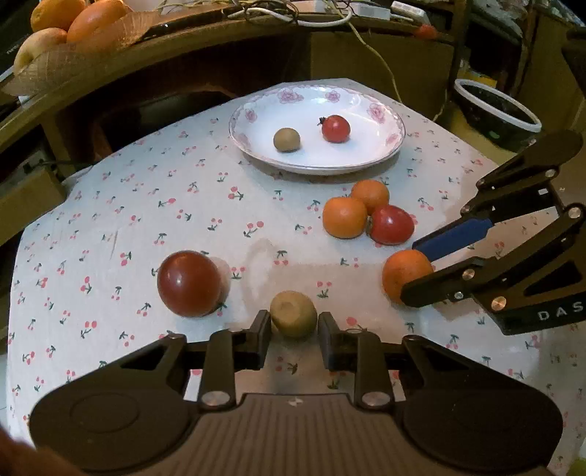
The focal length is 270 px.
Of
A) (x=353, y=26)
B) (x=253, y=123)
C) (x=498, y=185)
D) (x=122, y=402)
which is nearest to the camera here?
(x=122, y=402)

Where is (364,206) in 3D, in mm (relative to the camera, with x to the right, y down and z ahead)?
(51, -34, 193)

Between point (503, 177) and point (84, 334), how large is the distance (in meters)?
0.31

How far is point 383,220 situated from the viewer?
185 mm

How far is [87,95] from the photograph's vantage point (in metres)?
0.27

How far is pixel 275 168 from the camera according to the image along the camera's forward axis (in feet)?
0.83

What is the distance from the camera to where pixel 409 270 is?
15.0 centimetres

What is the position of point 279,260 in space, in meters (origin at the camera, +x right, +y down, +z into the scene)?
(-0.011, 0.005, 0.194)

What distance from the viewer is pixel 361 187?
201mm

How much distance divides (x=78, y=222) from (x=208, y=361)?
10.11 inches

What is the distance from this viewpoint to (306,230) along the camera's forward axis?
8.26 inches

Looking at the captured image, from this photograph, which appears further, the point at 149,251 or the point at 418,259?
the point at 149,251

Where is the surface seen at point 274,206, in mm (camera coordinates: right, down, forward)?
(-17, -40, 225)

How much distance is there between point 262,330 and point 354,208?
111 millimetres

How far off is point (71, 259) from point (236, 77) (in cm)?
38.2

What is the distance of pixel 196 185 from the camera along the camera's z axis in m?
0.24

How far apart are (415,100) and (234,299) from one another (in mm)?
607

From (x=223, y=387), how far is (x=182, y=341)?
38 millimetres

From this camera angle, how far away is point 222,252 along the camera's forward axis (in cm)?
19.9

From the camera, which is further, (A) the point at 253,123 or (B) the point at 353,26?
(B) the point at 353,26

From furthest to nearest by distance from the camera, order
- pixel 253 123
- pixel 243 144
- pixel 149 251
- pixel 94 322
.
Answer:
pixel 253 123 → pixel 243 144 → pixel 149 251 → pixel 94 322

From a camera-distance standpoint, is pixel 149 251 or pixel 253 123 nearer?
pixel 149 251

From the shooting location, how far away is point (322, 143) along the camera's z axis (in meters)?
0.27
